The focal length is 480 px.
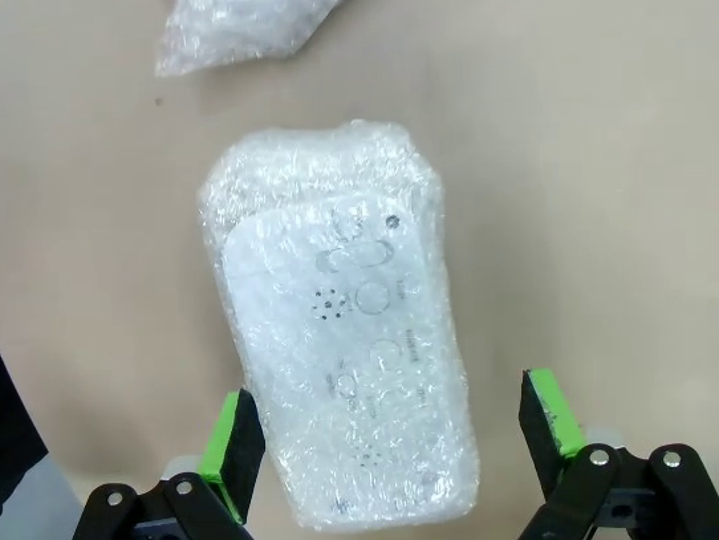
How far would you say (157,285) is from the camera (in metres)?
0.22

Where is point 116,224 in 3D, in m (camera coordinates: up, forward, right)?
(0.022, 0.217, -0.121)

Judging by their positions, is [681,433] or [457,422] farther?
[681,433]

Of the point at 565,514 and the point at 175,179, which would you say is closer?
the point at 565,514

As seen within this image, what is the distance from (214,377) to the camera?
233 millimetres

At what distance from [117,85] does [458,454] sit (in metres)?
0.23

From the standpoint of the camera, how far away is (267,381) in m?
0.17

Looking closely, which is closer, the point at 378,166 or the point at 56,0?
the point at 378,166

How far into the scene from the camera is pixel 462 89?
188 millimetres

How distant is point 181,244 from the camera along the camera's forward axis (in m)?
0.22

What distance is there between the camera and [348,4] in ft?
0.60

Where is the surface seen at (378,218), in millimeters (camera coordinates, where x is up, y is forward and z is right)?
(17, 154, 6)

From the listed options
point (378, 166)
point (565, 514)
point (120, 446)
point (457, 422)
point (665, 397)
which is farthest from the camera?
point (120, 446)

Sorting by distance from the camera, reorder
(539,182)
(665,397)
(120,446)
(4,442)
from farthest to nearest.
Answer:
(4,442), (120,446), (665,397), (539,182)

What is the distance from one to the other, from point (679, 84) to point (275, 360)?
8.46 inches

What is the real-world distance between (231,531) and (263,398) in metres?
0.09

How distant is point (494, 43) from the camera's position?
182 mm

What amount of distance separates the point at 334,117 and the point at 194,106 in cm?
6.5

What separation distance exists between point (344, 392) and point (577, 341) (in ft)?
0.39

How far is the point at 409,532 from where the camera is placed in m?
0.25

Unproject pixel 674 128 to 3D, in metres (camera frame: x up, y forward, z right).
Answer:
(0.065, 0.182, 0.146)

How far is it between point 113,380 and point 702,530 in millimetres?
269

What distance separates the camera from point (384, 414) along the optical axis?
172 mm
